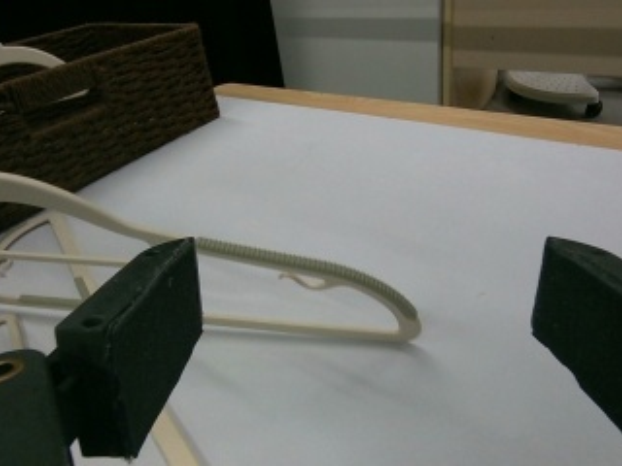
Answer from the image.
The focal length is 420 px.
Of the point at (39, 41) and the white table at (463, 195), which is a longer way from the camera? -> The point at (39, 41)
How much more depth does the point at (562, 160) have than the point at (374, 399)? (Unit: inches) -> 5.7 inches
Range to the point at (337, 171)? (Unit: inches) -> 16.3 inches
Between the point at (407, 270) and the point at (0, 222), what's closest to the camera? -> The point at (407, 270)
